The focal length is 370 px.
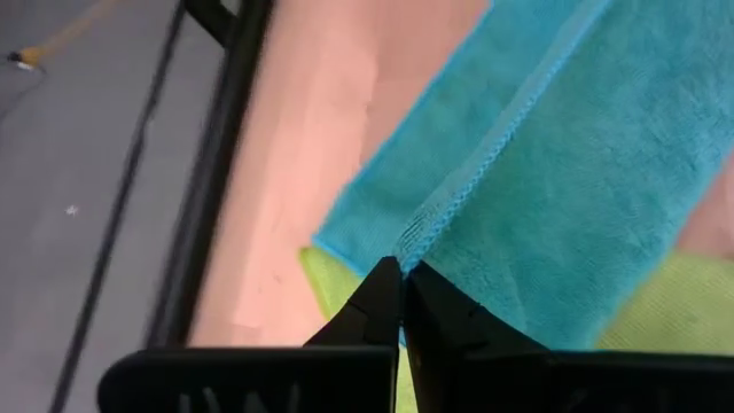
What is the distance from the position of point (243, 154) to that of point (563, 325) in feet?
0.75

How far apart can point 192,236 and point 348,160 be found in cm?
11.9

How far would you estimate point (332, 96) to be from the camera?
263mm

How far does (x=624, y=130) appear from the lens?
7.16 inches

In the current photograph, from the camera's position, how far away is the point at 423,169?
0.22 meters

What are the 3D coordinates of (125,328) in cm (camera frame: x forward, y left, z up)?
(133.5, 88.7, -43.0)

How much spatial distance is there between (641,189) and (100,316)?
1719 millimetres

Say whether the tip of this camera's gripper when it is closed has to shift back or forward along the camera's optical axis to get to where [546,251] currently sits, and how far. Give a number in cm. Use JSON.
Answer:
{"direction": "forward", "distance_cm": 6.7}

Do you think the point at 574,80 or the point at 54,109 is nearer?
the point at 574,80

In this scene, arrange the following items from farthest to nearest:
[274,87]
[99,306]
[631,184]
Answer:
[99,306] → [274,87] → [631,184]

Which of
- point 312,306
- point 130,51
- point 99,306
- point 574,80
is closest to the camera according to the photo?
point 574,80

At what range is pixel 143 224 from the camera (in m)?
1.44

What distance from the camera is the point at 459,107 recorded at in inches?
8.83

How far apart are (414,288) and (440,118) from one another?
163mm

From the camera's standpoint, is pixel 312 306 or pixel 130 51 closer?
pixel 312 306

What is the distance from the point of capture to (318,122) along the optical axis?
0.853 feet

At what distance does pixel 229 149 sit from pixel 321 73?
0.09 m

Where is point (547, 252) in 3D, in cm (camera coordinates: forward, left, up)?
(17.6, -8.4, -2.0)

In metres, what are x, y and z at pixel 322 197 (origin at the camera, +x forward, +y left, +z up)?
(0.242, 0.031, 0.008)

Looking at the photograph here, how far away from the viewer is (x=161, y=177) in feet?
4.86

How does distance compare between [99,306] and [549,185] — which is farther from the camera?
[99,306]

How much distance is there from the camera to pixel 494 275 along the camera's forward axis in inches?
7.04

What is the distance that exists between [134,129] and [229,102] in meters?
1.65

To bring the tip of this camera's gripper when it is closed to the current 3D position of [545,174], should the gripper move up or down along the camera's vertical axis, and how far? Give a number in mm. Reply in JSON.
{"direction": "up", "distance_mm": 37}

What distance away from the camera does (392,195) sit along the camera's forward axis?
22.2cm

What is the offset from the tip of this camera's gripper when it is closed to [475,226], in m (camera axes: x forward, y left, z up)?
(0.079, -0.043, 0.011)

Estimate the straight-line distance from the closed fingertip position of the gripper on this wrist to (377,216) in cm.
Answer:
11.4
